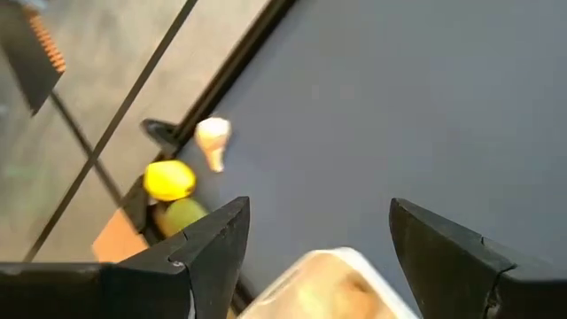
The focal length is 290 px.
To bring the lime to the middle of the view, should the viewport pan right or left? Left
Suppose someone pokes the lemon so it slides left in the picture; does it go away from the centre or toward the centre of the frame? Away from the centre
